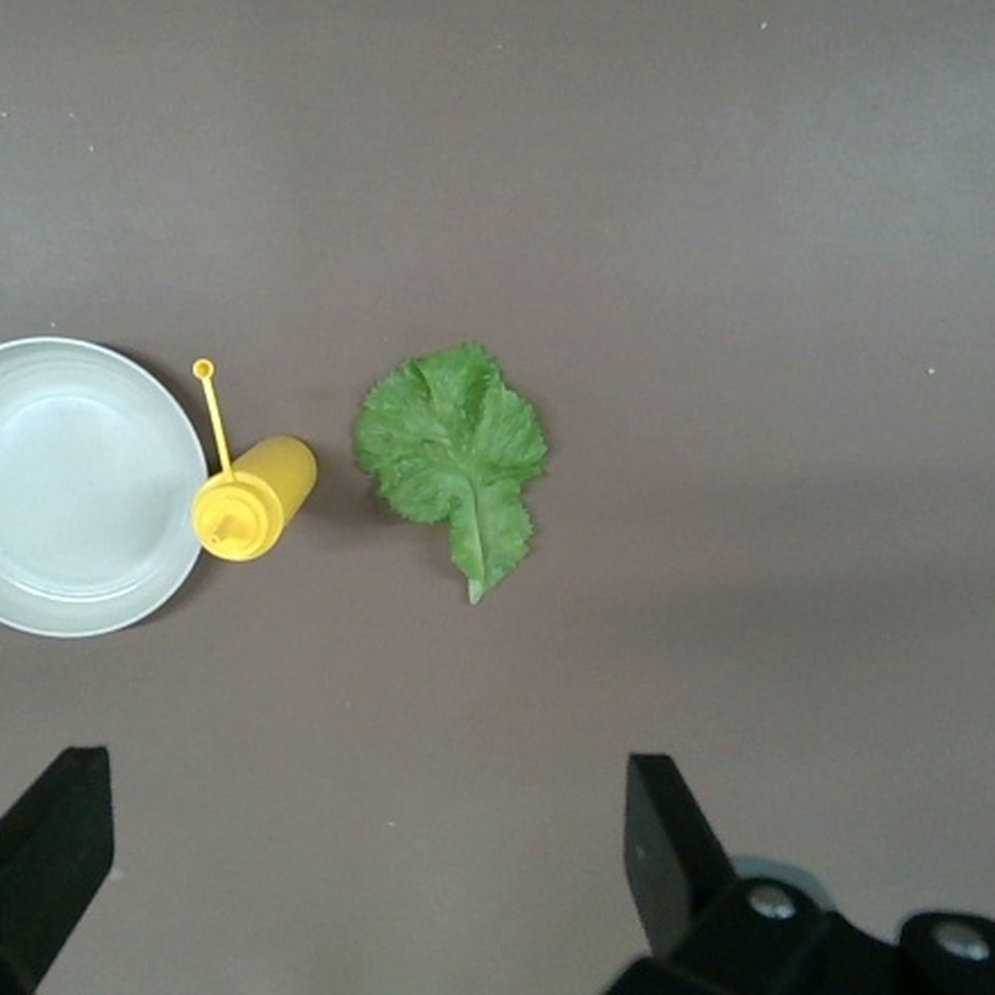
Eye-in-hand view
Name the horizontal side of the gripper, as seen in the picture, where the green lettuce leaf at (453, 444) is. Answer: right
If the gripper's fingertips can go 700 millimeters, is the yellow squeeze bottle at (244, 507) close enough to reach in a straight line? True or false? Answer: true
Should the gripper move up or down in the image if it needs to get closer to the green lettuce leaf at (453, 444)? Answer: up
Along the gripper's pointing axis, does a displacement of 1000 millimeters leave the fingertips short of the plane level with the green lettuce leaf at (453, 444)? True or false? Answer: false
